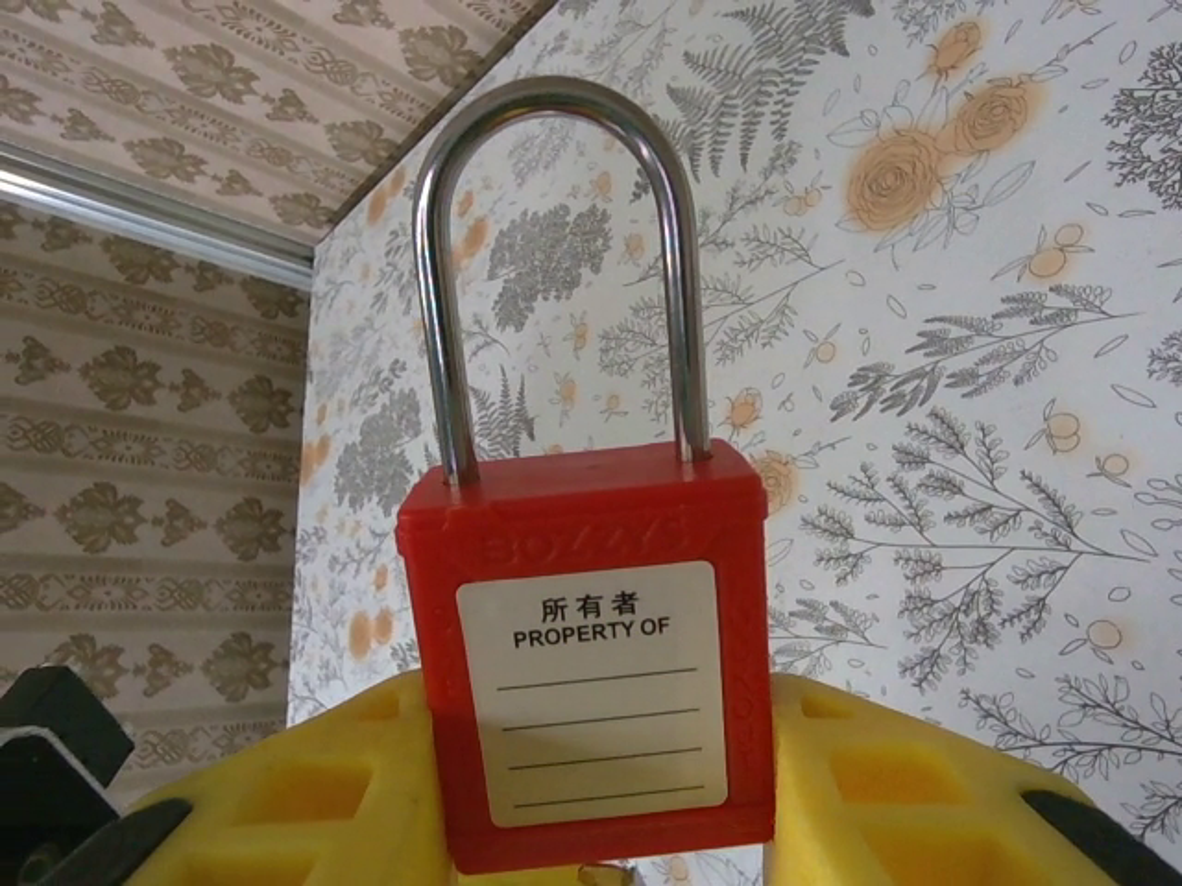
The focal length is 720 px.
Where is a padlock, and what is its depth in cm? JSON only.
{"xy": [588, 586], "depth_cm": 7.6}
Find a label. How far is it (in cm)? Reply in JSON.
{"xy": [593, 665], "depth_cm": 7.9}
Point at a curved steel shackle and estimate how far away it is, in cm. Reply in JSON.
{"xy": [536, 96], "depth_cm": 7.2}
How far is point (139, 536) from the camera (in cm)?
69.4
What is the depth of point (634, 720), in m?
0.081
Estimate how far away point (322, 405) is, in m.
0.722
